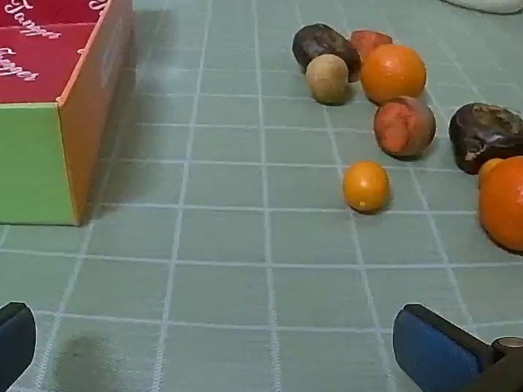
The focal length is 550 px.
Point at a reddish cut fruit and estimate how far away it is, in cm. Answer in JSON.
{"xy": [405, 122], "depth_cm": 25.6}
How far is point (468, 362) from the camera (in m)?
0.094
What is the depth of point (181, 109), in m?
0.306
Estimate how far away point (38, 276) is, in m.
0.199
